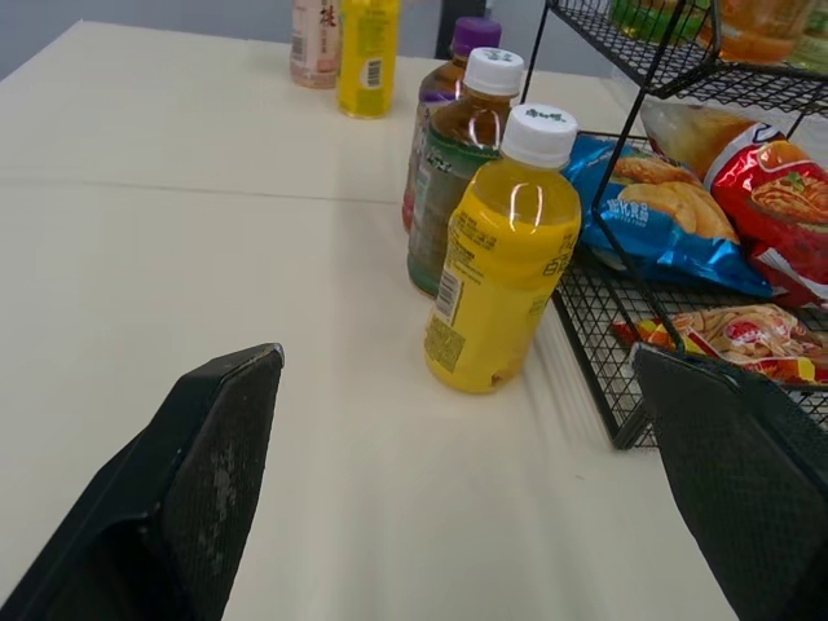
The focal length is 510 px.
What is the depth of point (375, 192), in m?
0.446
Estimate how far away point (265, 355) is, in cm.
9.3
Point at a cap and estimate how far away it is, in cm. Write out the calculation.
Position in the image: (538, 139)
Endpoints: (506, 124), (573, 146)
Size in the image = sqrt((573 - 506)^2 + (146 - 124)^2) = 71 px
Actual size: about 3.0 cm
Distance = focal length * actual size / size in the image = 510 * 3.0 / 71 = 21.5 cm
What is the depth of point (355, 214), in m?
0.417
